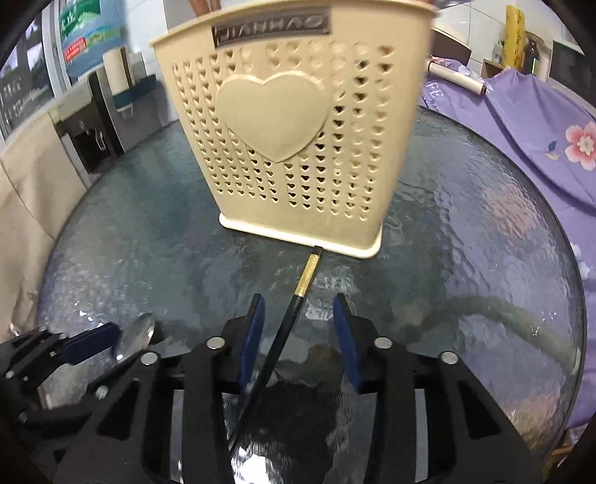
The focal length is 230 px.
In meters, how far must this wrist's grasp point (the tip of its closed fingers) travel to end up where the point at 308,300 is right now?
0.017

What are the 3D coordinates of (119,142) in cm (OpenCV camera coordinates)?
(-65.0, -35.6, 59.0)

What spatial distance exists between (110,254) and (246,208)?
164 millimetres

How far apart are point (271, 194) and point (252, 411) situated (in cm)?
13.4

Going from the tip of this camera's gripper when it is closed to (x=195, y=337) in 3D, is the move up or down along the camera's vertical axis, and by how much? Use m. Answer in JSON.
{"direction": "down", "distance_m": 0.027}

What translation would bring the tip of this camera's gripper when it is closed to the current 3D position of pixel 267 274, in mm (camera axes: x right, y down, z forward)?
(-22, -12, 29)

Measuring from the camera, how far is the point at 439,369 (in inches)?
2.41

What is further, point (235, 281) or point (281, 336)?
point (235, 281)

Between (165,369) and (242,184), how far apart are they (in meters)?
0.120

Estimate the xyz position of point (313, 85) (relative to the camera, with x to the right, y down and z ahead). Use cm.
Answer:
(0.6, -6.4, 7.9)

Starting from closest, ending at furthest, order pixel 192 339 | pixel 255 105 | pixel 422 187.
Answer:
1. pixel 255 105
2. pixel 192 339
3. pixel 422 187

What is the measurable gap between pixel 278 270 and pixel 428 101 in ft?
2.195

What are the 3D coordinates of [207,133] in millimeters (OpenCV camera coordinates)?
(-54, -63, 118)

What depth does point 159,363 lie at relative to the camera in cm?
6.4

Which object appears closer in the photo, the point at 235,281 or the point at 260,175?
the point at 260,175

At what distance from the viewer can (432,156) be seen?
254 mm

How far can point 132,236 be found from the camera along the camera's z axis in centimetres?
19.4

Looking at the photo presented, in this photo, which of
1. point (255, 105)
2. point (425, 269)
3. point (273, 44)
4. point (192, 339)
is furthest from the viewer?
point (425, 269)

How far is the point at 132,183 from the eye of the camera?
0.863 feet

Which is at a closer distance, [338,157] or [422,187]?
[338,157]

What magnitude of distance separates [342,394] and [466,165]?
1.029 feet

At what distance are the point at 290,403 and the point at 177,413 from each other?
72 millimetres

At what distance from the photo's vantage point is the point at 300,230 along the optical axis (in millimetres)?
164

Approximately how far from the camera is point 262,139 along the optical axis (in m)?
0.111

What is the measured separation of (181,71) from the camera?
8.4cm

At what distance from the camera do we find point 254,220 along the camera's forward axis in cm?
17.4

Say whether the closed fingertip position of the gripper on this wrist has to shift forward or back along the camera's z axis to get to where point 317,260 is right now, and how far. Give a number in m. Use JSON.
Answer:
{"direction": "forward", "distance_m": 0.027}
